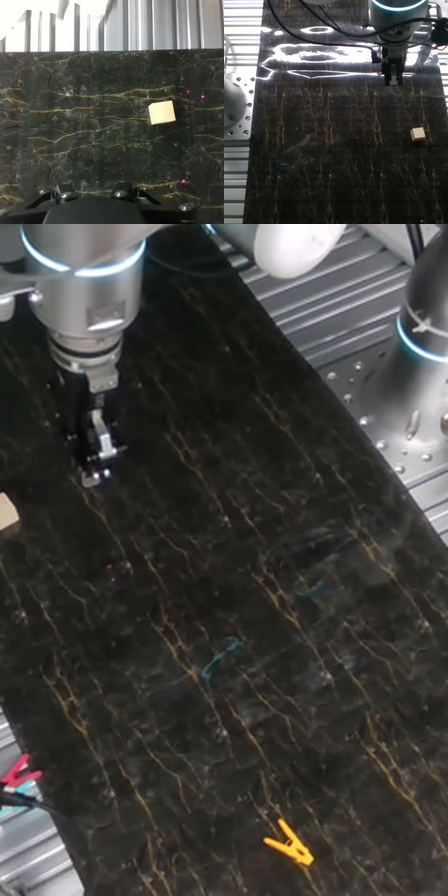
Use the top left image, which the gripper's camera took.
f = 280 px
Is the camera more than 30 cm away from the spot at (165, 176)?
Yes

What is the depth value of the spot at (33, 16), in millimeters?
457 mm

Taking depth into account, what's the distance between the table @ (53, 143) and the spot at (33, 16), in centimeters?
21.0 cm

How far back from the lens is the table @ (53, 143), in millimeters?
430 mm

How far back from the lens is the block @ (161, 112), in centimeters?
42.0 cm

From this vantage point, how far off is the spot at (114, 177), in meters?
0.428 m

